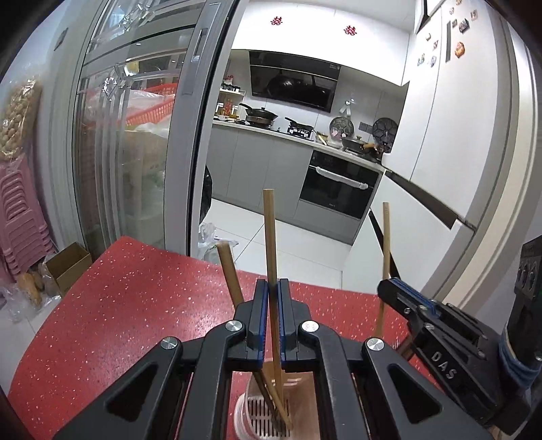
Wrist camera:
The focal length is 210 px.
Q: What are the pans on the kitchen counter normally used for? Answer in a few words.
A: Cooking food
Q: Determine whether the red bench at pixel column 129, row 298 is positioned at a distance of less than 0.5 meters from the camera.
A: Yes
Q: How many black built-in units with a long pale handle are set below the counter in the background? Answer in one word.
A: One
Q: How far would I have to move to get from the surface at column 241, row 226 to the red bench at pixel column 129, row 298 in a straight line, in m? Leave out the unit.
A: 1.456
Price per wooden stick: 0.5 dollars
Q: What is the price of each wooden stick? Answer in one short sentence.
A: Each wooden stick costs 0.5 dollars.
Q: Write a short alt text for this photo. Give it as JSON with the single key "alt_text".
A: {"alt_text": "A black robot gripper over a white holder with wooden sticks on a red speckled table, with a kitchen in the background"}
